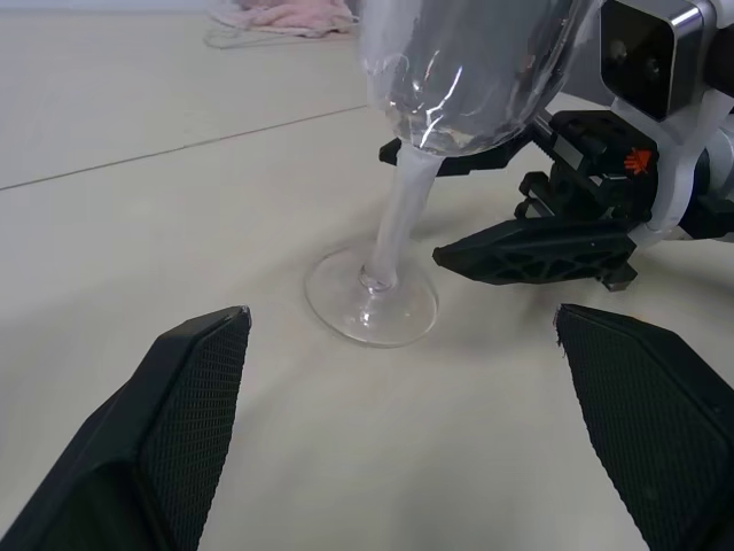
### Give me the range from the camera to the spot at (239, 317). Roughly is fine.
10 centimetres

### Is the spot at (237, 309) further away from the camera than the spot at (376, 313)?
no

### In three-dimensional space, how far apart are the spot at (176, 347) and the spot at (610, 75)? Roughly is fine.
20 centimetres

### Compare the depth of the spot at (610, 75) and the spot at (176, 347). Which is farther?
the spot at (610, 75)

